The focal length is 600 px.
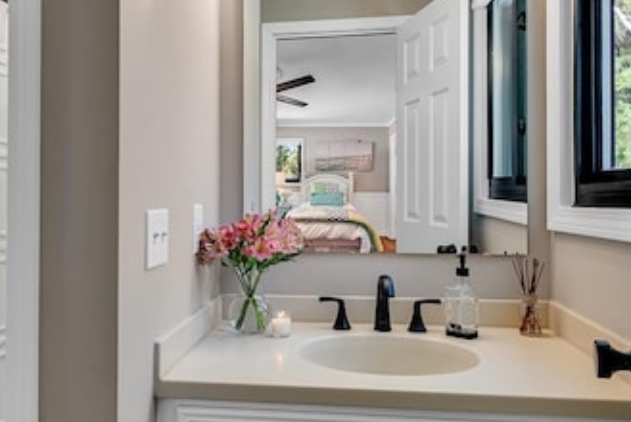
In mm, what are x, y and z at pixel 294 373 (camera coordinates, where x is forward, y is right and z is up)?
(1357, -53, -361)

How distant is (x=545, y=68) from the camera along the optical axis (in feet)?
6.04

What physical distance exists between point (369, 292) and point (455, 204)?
39 centimetres

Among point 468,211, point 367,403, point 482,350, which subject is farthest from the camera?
point 468,211

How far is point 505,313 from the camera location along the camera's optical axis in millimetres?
1897

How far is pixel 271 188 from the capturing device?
1.94m

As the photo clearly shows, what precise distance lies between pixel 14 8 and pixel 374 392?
1022mm

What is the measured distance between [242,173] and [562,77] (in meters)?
0.97

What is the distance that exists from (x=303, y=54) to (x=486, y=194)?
2.40 feet

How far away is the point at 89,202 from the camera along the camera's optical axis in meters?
1.06

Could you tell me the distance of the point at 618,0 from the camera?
1.56 m

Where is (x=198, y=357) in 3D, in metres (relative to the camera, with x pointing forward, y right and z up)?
(1.45, -0.29, -0.36)

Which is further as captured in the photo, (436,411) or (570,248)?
(570,248)

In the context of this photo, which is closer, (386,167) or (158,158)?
(158,158)

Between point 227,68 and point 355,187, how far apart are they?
571mm

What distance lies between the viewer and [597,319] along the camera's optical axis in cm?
155

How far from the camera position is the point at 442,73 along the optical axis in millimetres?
1945

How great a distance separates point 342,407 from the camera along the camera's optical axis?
4.16 feet

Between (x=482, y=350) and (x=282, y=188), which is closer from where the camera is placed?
(x=482, y=350)

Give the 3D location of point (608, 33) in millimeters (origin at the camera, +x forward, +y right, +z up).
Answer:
(1615, 746, 460)

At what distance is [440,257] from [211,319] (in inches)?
29.0

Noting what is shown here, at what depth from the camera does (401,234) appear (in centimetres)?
195

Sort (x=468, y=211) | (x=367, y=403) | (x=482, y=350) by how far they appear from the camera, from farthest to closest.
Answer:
1. (x=468, y=211)
2. (x=482, y=350)
3. (x=367, y=403)
